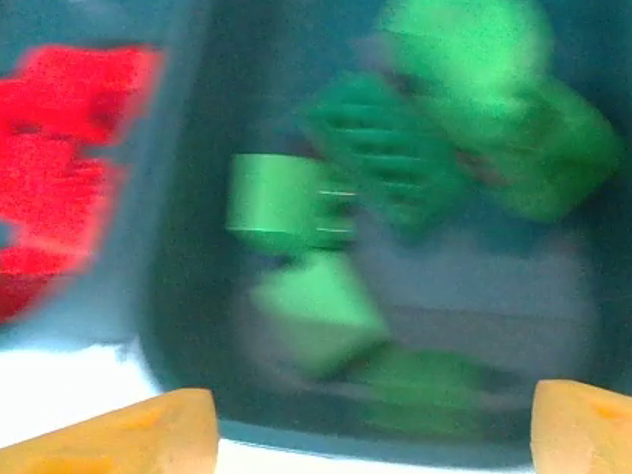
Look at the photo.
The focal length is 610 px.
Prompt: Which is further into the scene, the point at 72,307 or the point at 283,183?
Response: point at 283,183

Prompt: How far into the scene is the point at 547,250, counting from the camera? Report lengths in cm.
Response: 22.3

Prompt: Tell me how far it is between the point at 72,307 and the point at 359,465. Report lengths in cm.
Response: 11.1

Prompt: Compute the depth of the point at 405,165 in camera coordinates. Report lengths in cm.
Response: 22.7

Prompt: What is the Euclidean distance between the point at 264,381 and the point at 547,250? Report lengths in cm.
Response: 11.6

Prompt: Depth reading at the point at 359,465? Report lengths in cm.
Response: 21.8

